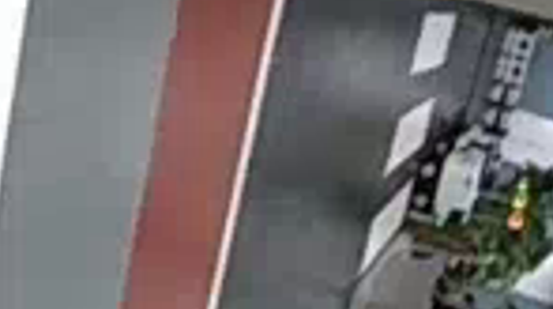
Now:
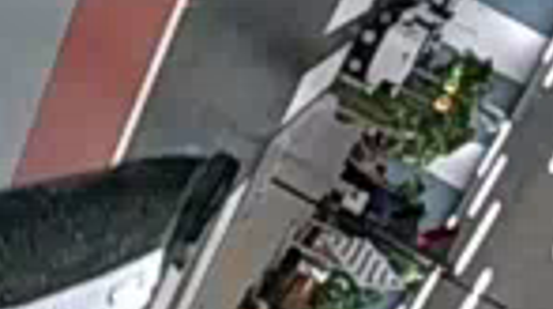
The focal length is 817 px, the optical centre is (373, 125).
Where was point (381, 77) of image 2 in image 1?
[449, 206]
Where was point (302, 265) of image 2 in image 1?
out of view
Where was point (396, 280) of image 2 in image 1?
out of view
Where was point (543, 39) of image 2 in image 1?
out of view
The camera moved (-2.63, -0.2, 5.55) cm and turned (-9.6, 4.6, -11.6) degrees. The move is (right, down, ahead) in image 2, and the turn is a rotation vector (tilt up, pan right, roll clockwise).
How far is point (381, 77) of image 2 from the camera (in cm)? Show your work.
In image 1: (449, 206)
Lens distortion: small
Corrected for the turn = (449, 206) rotated by (9.6, -4.6, 11.6) degrees = (379, 76)
Disparity in x = 379 - 381 = -2 px, too small to triangulate
Depth by eye ≈ 913.7 cm
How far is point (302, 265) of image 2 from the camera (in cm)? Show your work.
In image 1: out of view, so can't triangulate
Depth by eye ≈ 1163.9 cm
